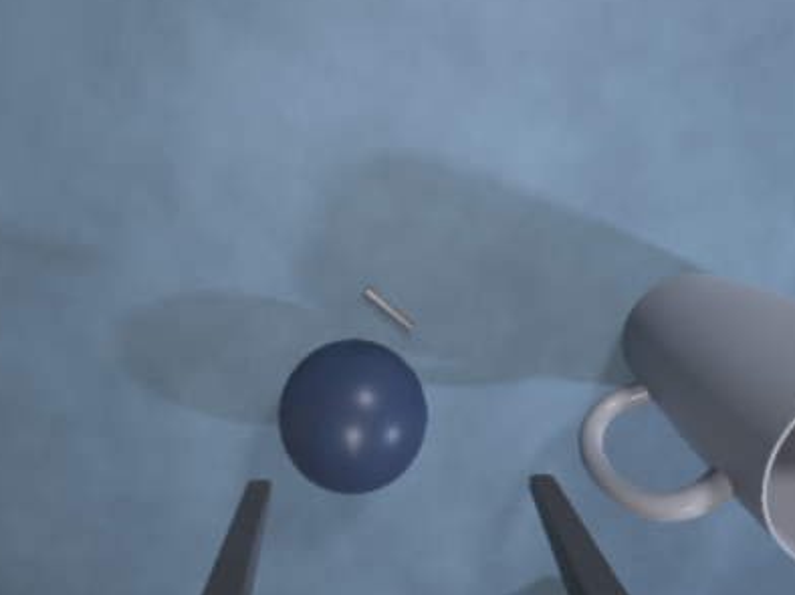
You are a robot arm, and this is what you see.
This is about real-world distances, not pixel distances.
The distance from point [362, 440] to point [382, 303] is 7.1 centimetres.
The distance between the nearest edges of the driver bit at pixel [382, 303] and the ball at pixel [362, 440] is 1.6 centimetres.
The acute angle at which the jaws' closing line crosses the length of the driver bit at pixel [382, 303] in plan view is 42 deg.
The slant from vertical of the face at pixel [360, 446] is 79 deg.
